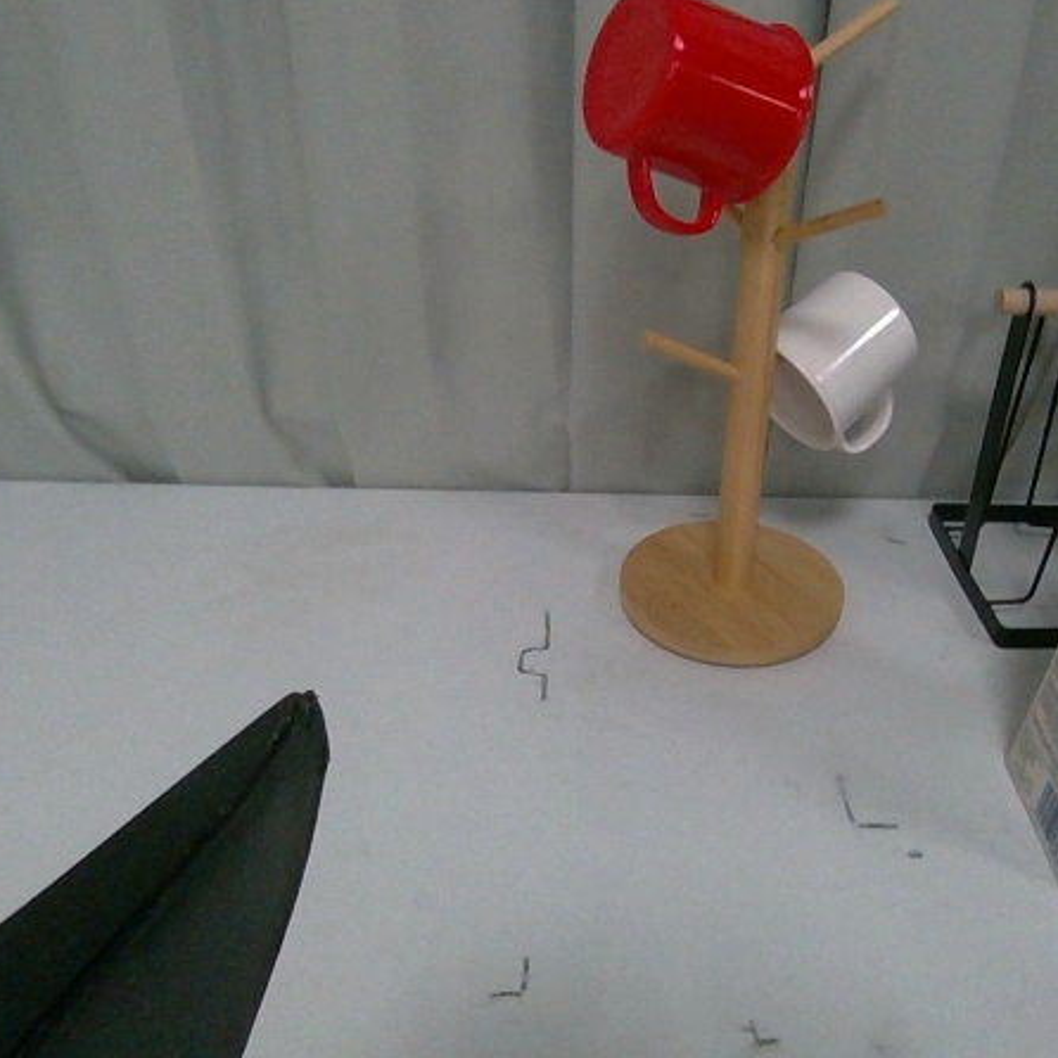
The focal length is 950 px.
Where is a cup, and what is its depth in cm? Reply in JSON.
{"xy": [848, 340], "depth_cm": 46.7}
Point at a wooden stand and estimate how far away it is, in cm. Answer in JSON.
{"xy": [731, 594], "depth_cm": 52.5}
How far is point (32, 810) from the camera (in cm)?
41.2
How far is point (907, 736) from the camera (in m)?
0.453
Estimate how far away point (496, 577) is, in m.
0.559
